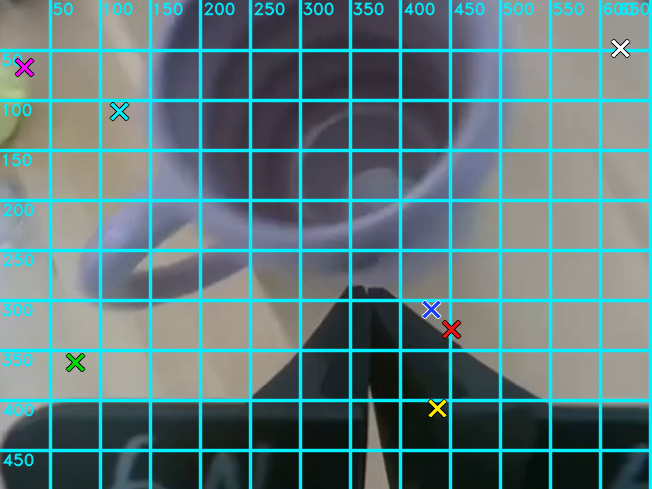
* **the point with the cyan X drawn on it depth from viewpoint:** 16.1 inches
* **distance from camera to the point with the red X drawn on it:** 12.6 inches
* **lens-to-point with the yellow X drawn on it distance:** 2.4 inches
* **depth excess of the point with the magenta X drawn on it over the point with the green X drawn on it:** 2.7 inches
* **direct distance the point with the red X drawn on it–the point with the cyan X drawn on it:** 13.3 inches
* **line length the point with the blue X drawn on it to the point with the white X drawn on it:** 8.9 inches
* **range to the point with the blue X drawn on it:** 12.8 inches
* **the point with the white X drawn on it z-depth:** 12.8 inches
